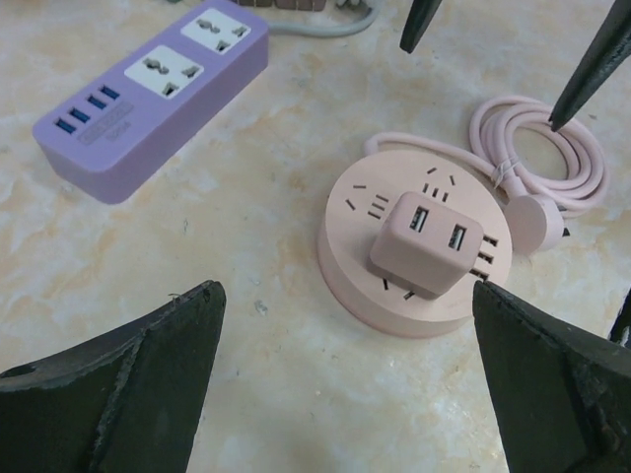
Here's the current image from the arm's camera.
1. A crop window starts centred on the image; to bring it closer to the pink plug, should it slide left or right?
right
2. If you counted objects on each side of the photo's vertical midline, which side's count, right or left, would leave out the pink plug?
left
